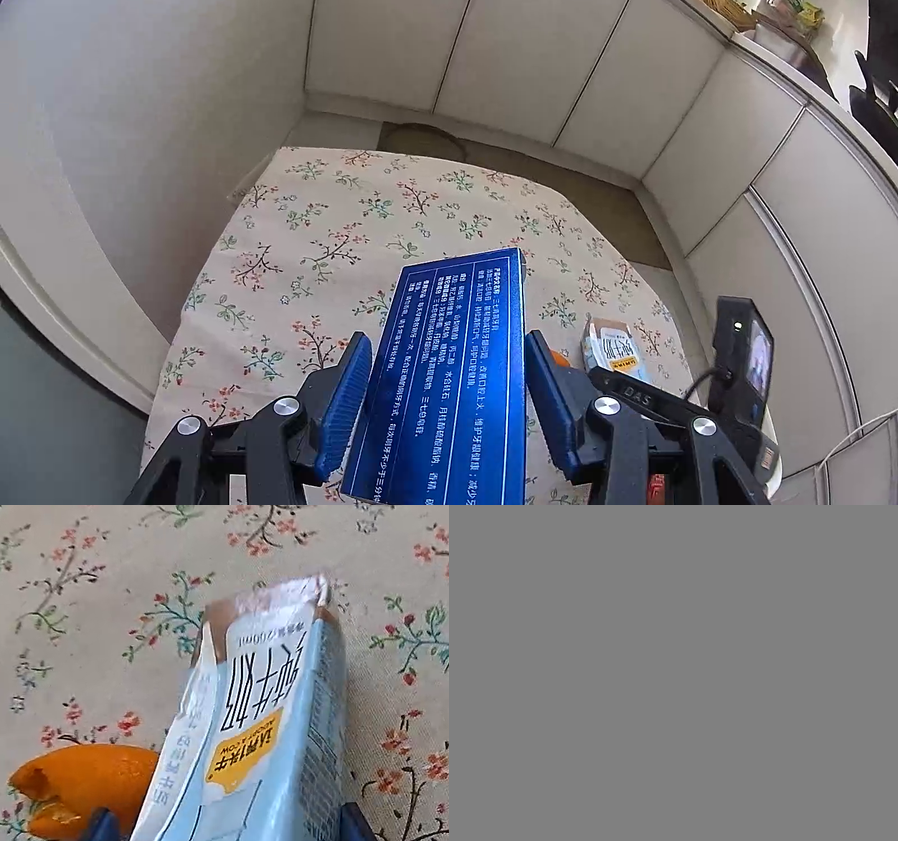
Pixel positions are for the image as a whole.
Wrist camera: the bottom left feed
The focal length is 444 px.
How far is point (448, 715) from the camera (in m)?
0.159
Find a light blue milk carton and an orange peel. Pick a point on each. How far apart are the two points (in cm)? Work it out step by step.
Light blue milk carton: at (256, 776), depth ≈ 10.4 cm
Orange peel: at (84, 780), depth ≈ 16.8 cm
Difference in the image plane ≈ 6.5 cm
Depth difference = 16.8 − 10.4 = 6.4 cm
Total distance = √(difference in the image plane² + depth difference²) = √(6.5² + 6.4²) = 9.1 cm
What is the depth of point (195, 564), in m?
0.216
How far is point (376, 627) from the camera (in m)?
0.181
